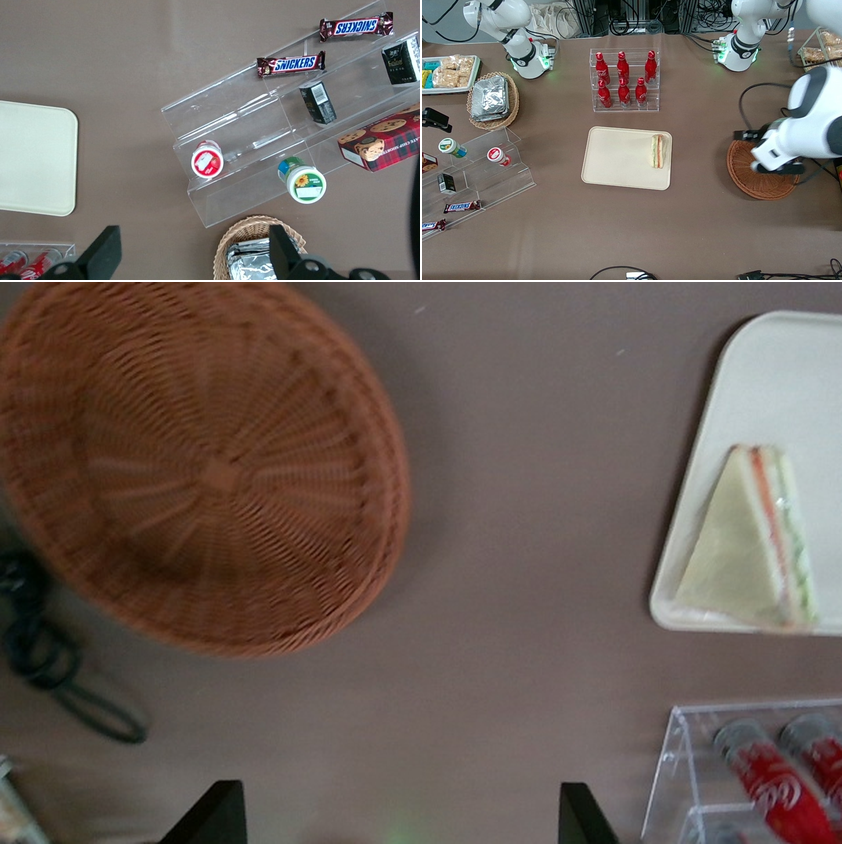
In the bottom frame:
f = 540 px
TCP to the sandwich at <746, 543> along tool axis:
26 cm
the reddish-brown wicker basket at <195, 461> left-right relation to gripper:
left
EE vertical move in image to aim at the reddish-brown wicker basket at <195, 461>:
up
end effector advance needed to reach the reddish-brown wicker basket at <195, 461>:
28 cm
